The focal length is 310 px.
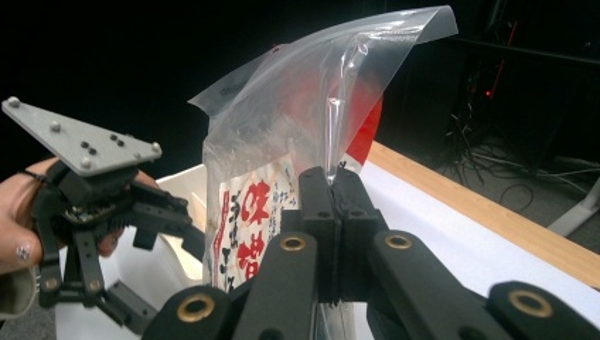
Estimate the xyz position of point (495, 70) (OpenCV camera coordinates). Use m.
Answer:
(1.126, -0.572, 1.751)

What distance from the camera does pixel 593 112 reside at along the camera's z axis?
1486 mm

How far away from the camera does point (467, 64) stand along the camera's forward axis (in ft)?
5.30

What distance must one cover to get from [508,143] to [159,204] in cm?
201.2

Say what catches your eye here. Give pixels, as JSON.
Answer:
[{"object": "clear film", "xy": [333, 135]}]

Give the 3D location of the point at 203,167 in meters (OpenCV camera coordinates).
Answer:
(-0.129, -0.003, 0.411)

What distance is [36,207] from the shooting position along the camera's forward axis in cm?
20.7

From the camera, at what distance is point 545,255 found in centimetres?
41.3

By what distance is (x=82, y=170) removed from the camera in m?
0.20

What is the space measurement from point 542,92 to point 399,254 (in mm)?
1883

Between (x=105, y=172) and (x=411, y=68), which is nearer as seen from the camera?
(x=105, y=172)

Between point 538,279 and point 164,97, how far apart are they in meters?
0.79

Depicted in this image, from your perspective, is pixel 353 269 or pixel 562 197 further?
pixel 562 197

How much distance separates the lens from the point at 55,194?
0.687 ft

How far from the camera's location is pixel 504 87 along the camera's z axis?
1.72m

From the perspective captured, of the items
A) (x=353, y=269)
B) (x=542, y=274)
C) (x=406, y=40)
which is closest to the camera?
(x=353, y=269)

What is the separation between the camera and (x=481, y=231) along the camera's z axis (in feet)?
1.41

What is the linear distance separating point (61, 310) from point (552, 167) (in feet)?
6.80
